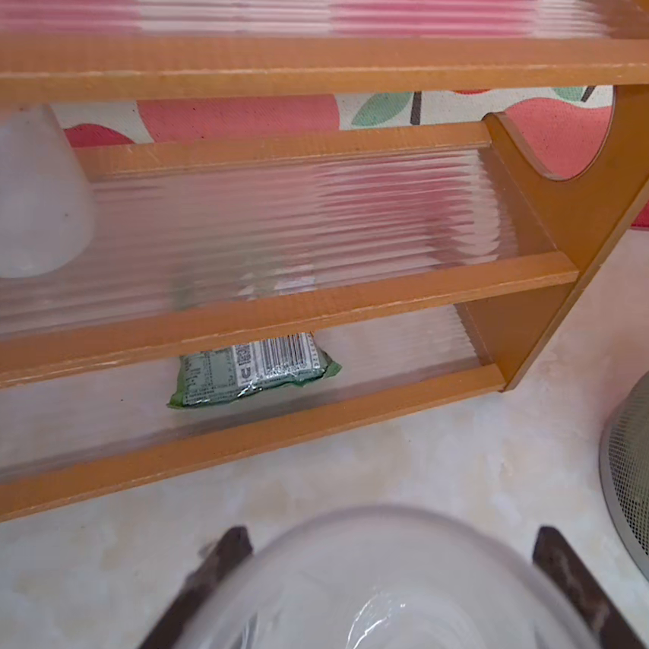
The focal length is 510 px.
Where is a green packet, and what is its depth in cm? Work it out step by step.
Location: (250, 368)
Endpoints: (176, 385), (328, 355)
Apparent span = sqrt((328 - 176)^2 + (385 - 355)^2) = 155 px
Physical span ≈ 10.9 cm
Depth = focal length * physical span / apparent span = 510 * 10.9 / 155 = 35.9 cm
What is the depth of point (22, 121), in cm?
21.5
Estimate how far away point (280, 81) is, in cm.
15.8
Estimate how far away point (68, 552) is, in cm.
31.8
